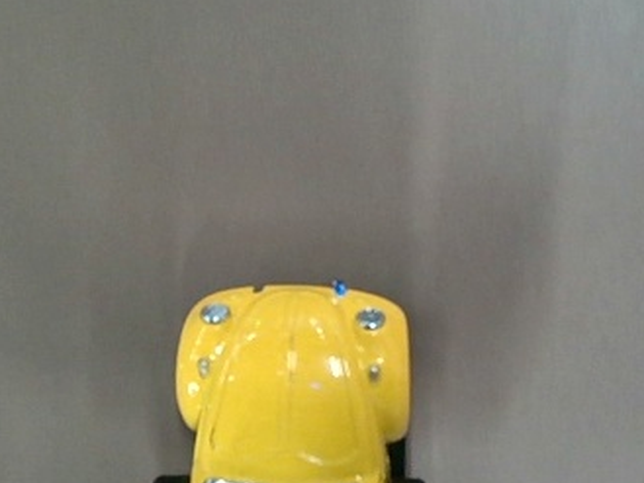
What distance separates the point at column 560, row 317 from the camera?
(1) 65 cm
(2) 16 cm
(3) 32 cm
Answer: 2
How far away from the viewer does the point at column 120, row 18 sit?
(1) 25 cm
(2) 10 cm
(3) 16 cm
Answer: 3
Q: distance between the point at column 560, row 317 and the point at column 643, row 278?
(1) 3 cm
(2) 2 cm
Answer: 2
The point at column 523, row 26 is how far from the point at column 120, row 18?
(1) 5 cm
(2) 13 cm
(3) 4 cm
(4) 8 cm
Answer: 4
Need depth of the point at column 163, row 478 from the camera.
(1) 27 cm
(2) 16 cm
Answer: 2
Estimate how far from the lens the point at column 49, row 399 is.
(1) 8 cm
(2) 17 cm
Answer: 2
